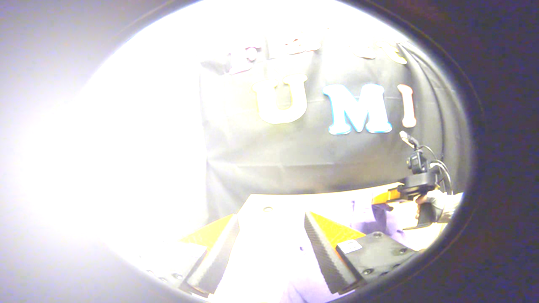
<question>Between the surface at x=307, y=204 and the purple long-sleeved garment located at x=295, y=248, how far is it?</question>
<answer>around 319 millimeters</answer>
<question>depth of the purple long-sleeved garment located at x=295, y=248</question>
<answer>around 347 millimeters</answer>
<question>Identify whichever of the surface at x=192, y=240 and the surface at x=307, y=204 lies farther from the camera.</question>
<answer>the surface at x=307, y=204</answer>
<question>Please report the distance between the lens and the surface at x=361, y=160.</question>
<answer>around 630 millimeters</answer>
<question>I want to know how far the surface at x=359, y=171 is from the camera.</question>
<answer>around 648 millimeters</answer>
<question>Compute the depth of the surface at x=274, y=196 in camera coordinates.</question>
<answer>around 775 millimeters</answer>
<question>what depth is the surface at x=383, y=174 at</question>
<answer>around 592 millimeters</answer>
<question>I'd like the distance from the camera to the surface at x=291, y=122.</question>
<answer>around 755 millimeters</answer>
